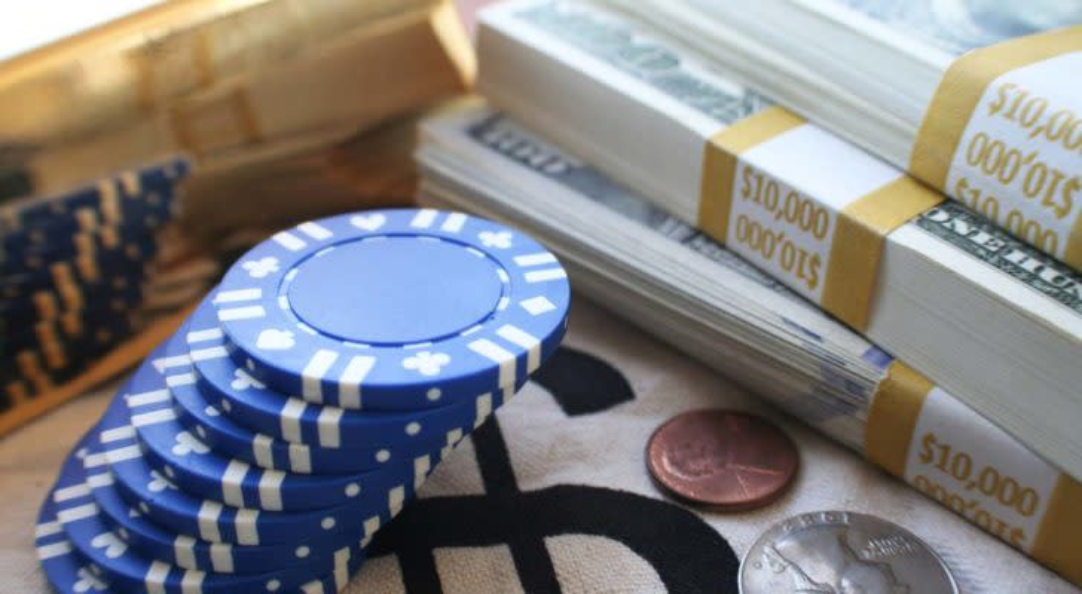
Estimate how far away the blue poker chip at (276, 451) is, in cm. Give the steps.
Edge pixels: (150, 355), (434, 466)
Physical size ≈ 3.3 cm
Size in the image = √((434 − 150)² + (466 − 355)²) = 305 px
Focal length ≈ 2000 px
Depth = focal length × physical size ÷ size in the image = 2000 × 3.3 ÷ 305 = 21.6 cm
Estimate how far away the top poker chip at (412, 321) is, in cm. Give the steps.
Edge pixels: (212, 303), (570, 303)
Physical size ≈ 4.0 cm
Size in the image = 570 − 212 = 358 px
Depth = focal length × physical size ÷ size in the image = 2000 × 4.0 ÷ 358 = 22.3 cm
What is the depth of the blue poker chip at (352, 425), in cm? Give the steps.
Edge pixels: (188, 322), (501, 404)
Physical size ≈ 3.5 cm
Size in the image = √((501 − 188)² + (404 − 322)²) = 324 px
Depth = focal length × physical size ÷ size in the image = 2000 × 3.5 ÷ 324 = 21.6 cm
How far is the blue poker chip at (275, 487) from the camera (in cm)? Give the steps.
Edge pixels: (123, 395), (420, 483)
Physical size ≈ 3.4 cm
Size in the image = √((420 − 123)² + (483 − 395)²) = 310 px
Depth = focal length × physical size ÷ size in the image = 2000 × 3.4 ÷ 310 = 21.9 cm
